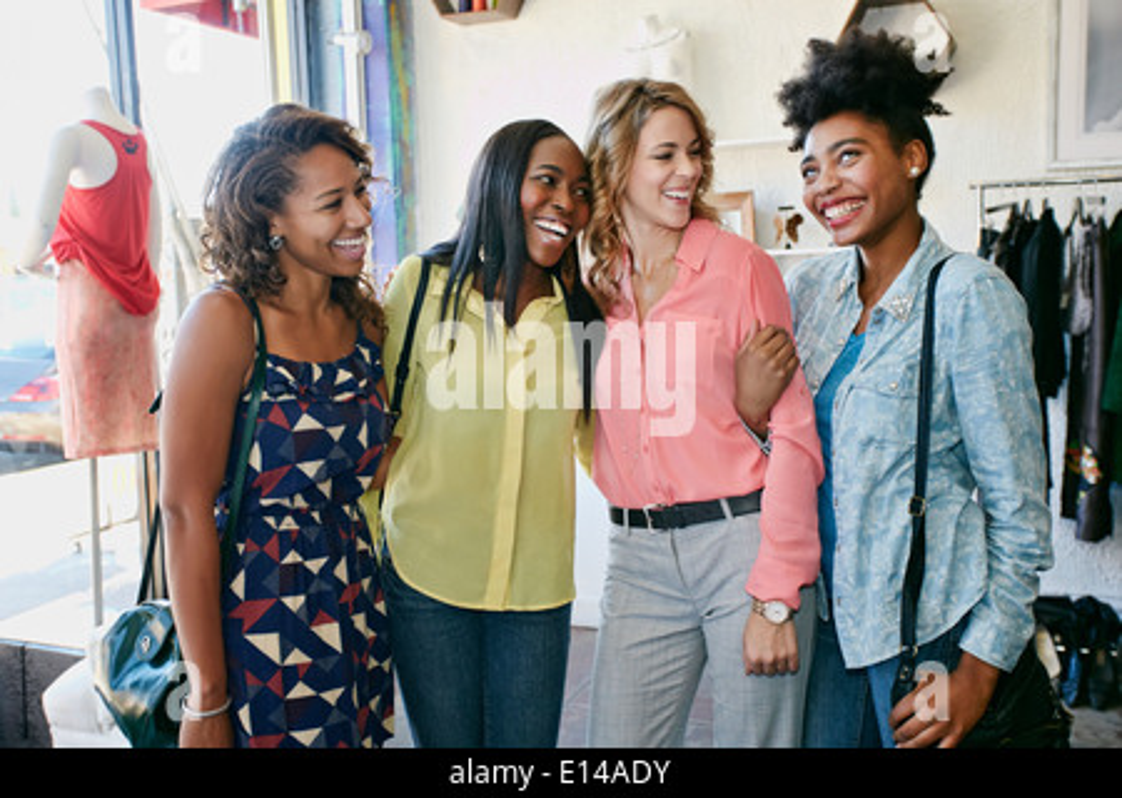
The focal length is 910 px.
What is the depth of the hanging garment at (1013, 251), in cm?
317.6
